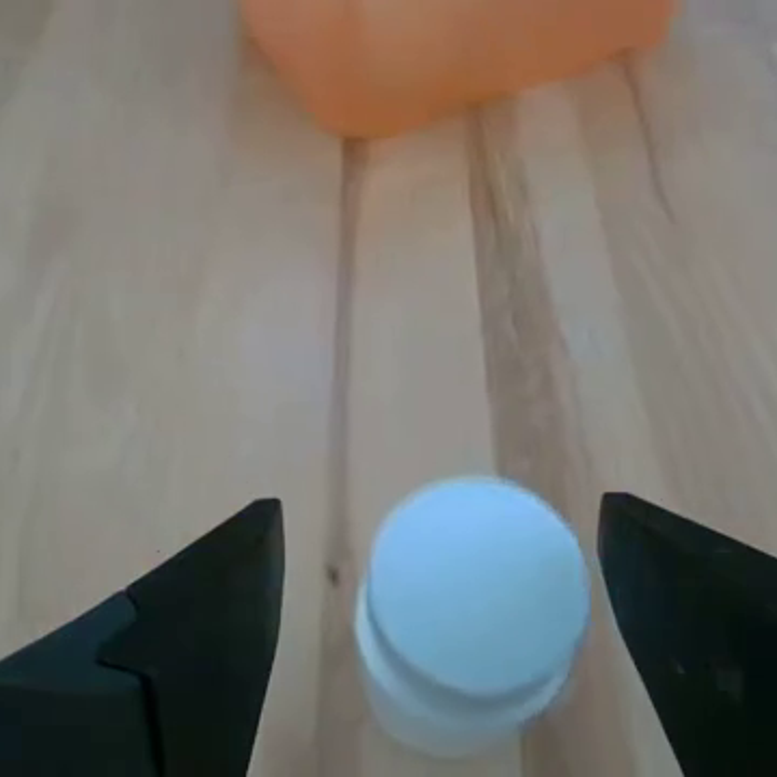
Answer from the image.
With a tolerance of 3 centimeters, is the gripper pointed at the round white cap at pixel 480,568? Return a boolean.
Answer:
True
